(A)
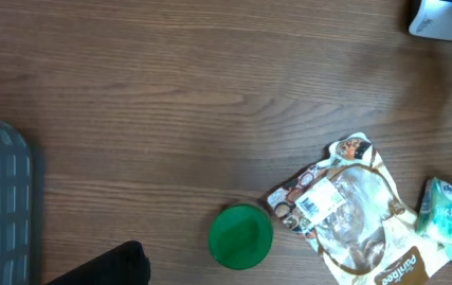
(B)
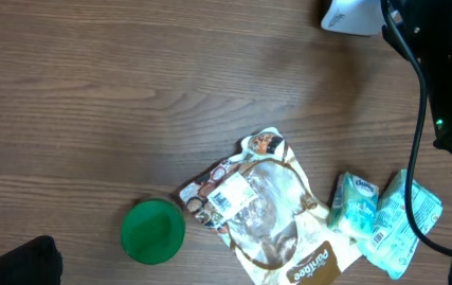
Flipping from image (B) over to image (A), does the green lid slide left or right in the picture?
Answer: right
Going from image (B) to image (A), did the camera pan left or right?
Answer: left
